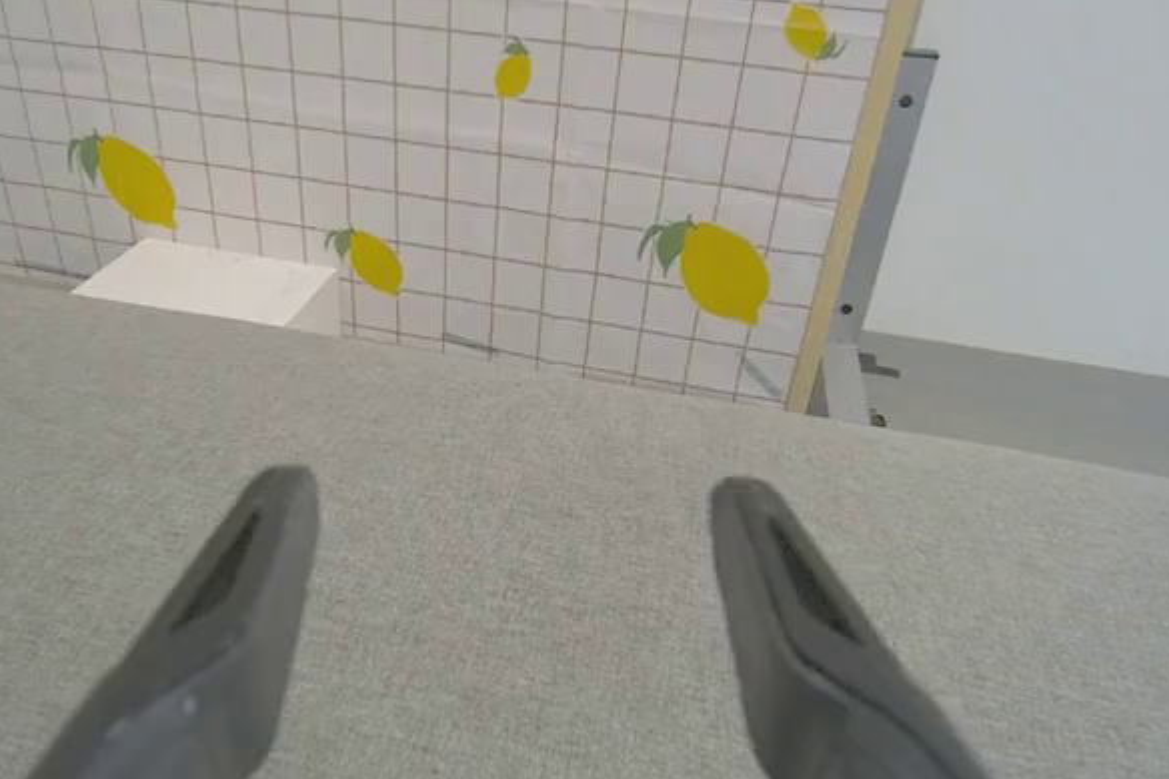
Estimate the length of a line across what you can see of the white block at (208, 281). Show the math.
True span ≈ 24.4 cm
Edge pixels: (107, 265), (338, 302)
Span in the image = √((338 − 107)² + (302 − 265)²) = 234 px
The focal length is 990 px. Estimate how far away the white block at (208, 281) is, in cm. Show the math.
Distance from the camera = focal length × true span / span in the image = 990 × 24.4 / 234 = 103.2 cm
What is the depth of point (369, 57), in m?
0.883
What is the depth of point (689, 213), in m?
0.876
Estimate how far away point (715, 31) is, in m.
0.792
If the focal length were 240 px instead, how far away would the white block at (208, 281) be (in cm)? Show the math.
Distance from the camera = focal length × true span / span in the image = 240 × 24.4 / 234 = 25.0 cm
